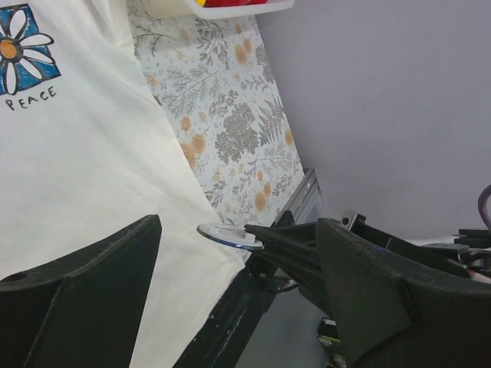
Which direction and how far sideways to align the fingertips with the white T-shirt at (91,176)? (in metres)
left: 0.169 m
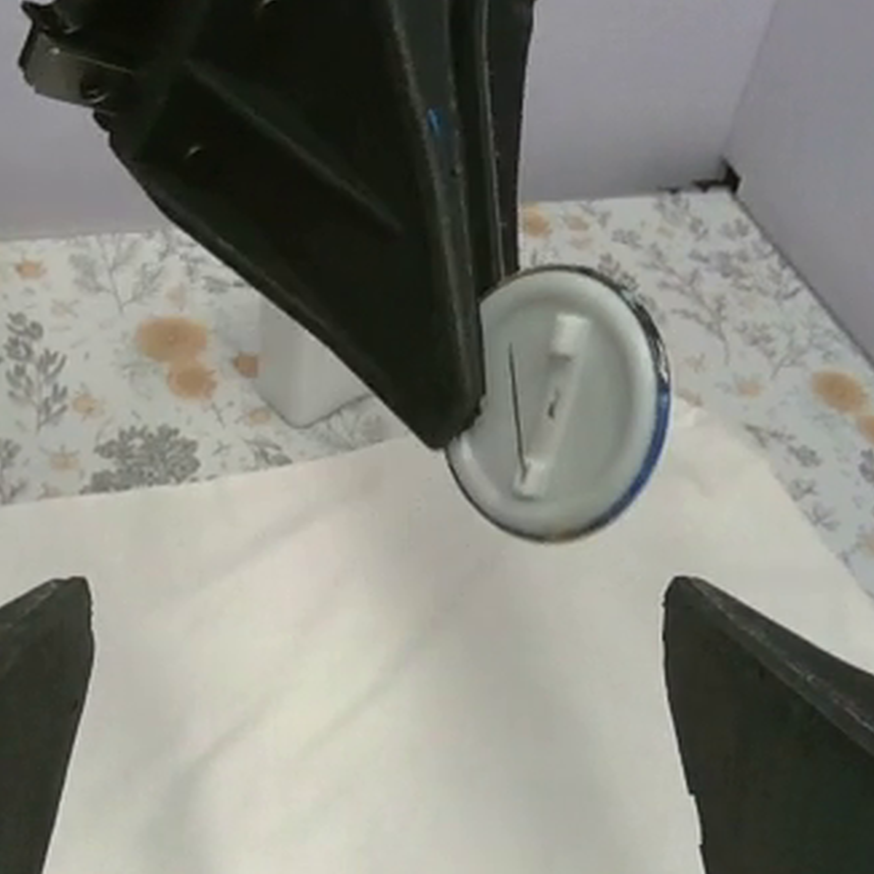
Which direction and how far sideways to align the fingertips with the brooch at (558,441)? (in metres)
right: 0.029 m
